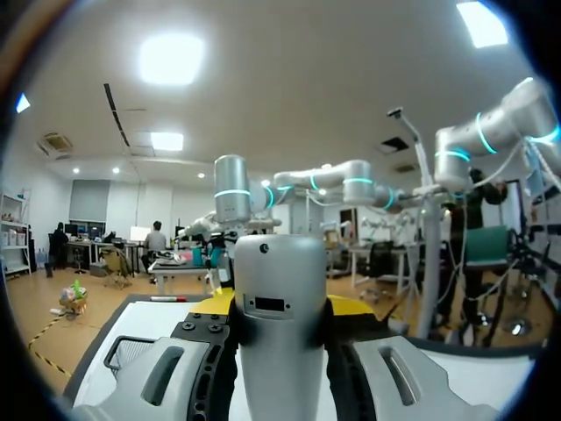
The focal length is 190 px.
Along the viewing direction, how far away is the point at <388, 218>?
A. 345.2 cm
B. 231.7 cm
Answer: A
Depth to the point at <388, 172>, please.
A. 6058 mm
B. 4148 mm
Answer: B
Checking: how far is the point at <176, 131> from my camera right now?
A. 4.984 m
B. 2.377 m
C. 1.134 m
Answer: B
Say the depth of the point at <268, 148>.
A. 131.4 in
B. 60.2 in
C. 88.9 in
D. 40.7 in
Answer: A
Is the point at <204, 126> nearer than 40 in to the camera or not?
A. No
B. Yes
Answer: A
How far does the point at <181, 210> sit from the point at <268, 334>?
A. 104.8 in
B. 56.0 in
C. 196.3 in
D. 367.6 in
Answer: C
